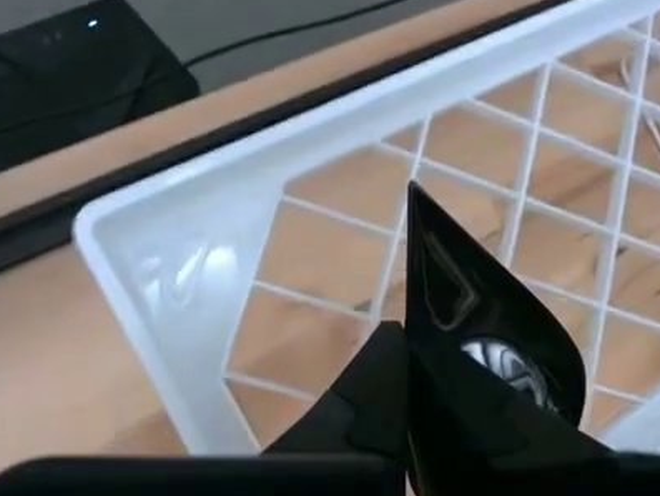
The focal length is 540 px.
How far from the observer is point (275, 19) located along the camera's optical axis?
3.916 ft

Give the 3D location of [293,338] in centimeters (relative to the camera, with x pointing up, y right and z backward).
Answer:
(-5.1, -2.0, -30.3)

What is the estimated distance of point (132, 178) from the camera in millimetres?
279

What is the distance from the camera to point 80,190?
268mm

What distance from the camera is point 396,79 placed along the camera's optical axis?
0.158 m

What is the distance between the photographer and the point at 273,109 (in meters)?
0.303

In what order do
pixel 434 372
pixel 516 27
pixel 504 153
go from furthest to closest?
pixel 504 153
pixel 516 27
pixel 434 372

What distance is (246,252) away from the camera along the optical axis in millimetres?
149

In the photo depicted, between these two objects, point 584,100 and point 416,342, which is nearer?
point 416,342

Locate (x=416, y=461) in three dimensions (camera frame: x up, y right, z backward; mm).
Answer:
(-37, 15, -91)

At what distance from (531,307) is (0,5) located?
1.281 metres

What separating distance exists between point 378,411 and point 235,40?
1.211 metres

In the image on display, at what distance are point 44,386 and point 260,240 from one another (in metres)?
0.178

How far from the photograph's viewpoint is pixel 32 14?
1.100 meters

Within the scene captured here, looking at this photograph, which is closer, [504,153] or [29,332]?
[29,332]

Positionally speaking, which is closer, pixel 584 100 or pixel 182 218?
pixel 182 218

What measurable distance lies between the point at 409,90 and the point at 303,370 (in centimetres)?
18.6

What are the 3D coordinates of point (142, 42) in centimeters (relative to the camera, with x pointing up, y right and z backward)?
(24.9, -22.7, -66.6)

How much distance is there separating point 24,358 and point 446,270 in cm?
22.3

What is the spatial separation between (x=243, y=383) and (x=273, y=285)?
5.6 cm

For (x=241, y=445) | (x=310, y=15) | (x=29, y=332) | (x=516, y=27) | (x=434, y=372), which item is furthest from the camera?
(x=310, y=15)

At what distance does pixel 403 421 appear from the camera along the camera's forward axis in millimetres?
67

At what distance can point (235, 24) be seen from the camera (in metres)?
1.173
